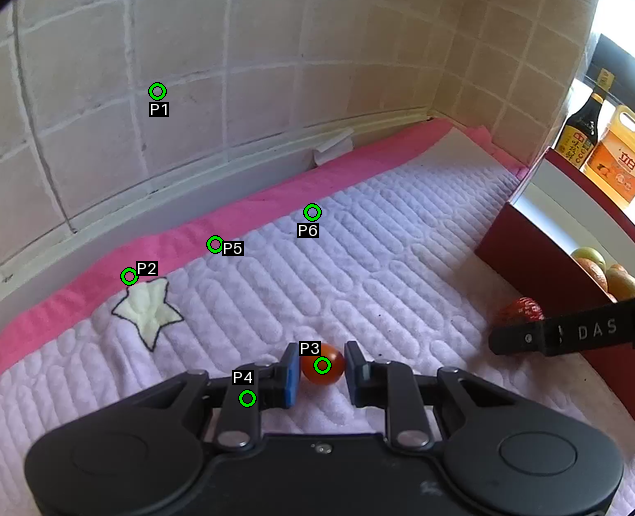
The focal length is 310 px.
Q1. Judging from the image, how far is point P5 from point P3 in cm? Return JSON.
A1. {"value_cm": 12.5}

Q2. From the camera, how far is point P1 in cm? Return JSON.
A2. {"value_cm": 16.7}

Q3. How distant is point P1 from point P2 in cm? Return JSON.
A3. {"value_cm": 13.0}

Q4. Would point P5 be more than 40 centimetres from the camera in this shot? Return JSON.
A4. {"value": false}

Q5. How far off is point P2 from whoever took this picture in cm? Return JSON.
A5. {"value_cm": 16.8}

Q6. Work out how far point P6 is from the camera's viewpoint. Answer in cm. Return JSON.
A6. {"value_cm": 25.1}

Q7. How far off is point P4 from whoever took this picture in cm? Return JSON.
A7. {"value_cm": 7.3}

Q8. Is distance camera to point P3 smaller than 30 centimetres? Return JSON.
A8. {"value": true}

